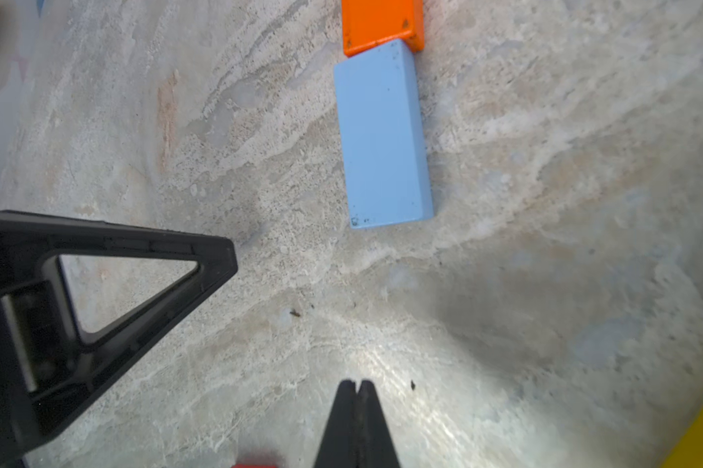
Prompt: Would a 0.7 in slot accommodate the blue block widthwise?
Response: No

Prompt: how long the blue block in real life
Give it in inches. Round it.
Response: Around 2 in

